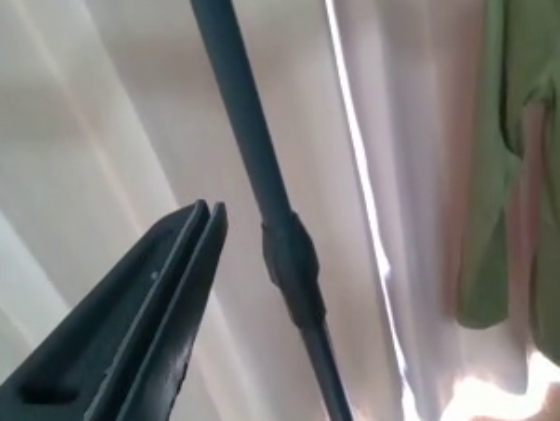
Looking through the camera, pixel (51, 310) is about 74.5 cm away.
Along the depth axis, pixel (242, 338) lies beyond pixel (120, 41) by 24.8 cm.
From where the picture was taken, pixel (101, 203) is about 65.9 cm away.
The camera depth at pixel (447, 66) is 58.4 cm.
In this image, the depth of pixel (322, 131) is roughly 61.3 cm.
